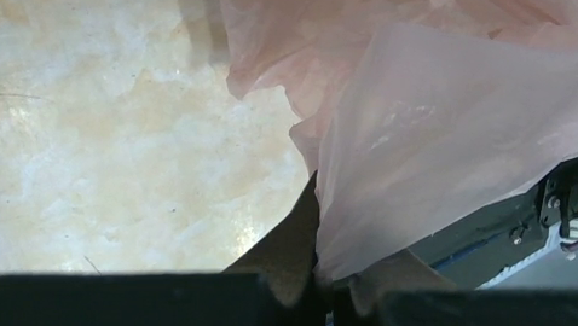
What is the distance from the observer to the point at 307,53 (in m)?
0.272

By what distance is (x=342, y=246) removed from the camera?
90 mm

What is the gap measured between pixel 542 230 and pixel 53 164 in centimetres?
46.7

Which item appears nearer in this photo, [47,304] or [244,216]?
[47,304]

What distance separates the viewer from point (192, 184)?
0.299 metres

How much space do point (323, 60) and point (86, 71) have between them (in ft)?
0.377

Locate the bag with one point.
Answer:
(440, 34)

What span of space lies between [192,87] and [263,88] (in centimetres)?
3.9

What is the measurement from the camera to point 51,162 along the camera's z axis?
25.4 cm

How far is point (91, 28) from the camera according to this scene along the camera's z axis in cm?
23.5

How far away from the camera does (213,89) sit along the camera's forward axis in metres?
0.279

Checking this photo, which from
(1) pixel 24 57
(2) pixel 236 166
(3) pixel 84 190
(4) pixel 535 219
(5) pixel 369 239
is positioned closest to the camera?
(5) pixel 369 239

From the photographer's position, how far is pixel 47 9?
0.223 m

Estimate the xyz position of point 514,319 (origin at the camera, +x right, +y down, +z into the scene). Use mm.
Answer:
(14, 9, 31)

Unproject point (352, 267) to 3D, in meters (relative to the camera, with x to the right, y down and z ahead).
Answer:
(0.010, 0.016, 0.084)

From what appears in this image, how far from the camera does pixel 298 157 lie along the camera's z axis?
12.93 inches

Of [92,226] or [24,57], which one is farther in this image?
[92,226]

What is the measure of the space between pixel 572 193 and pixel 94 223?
46.1cm
